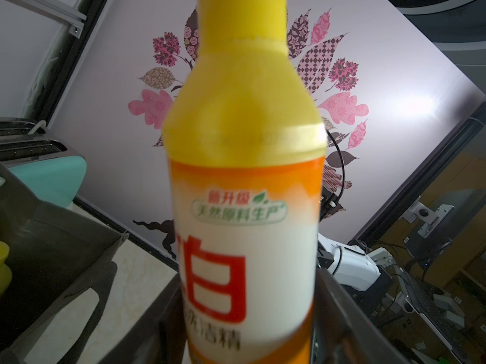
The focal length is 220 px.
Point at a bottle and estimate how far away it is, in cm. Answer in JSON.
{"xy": [244, 133], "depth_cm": 5.5}
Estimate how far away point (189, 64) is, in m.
0.64
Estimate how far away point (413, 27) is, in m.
0.62
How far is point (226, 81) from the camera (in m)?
0.06
